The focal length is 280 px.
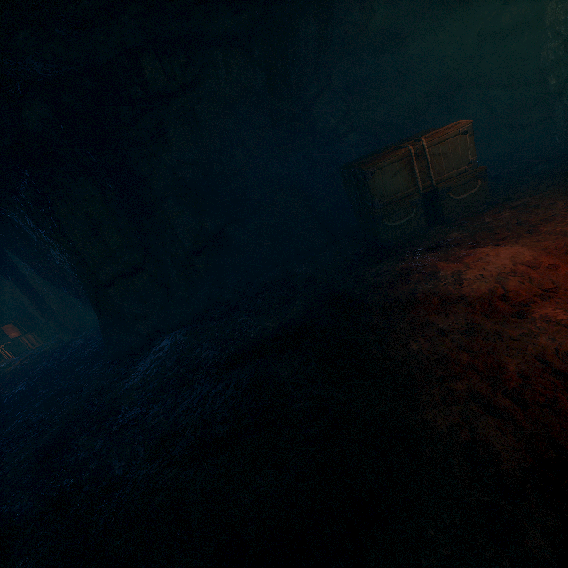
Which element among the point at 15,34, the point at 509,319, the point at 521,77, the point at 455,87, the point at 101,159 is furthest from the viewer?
the point at 455,87

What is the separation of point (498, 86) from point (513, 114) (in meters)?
0.82

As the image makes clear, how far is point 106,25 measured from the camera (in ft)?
13.9

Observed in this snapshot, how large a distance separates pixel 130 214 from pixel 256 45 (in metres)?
4.86

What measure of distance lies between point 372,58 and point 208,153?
526cm

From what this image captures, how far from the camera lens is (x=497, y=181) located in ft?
21.7

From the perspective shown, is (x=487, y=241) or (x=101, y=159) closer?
(x=487, y=241)

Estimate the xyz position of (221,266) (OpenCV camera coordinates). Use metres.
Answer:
(-1.76, -0.49, 8.01)

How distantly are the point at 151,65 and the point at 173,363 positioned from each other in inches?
218

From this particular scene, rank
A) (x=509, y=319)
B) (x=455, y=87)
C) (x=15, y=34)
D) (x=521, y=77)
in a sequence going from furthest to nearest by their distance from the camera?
1. (x=455, y=87)
2. (x=521, y=77)
3. (x=15, y=34)
4. (x=509, y=319)

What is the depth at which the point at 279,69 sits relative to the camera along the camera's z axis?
23.0ft

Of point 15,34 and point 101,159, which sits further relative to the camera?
point 101,159

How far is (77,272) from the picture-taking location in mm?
5973

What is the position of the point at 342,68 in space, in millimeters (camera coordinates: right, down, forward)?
(1635, -6054, 7988)

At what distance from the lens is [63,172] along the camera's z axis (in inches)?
211

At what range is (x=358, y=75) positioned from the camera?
8.23 meters

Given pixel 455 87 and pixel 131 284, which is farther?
pixel 455 87

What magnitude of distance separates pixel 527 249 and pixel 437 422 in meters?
3.14

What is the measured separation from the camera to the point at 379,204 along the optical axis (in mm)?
5582

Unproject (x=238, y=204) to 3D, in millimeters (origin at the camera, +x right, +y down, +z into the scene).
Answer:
(-1397, -2428, 8680)

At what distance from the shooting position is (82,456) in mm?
3936

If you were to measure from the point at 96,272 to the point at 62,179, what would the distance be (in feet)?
6.01

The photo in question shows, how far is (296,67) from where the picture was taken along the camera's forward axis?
736cm
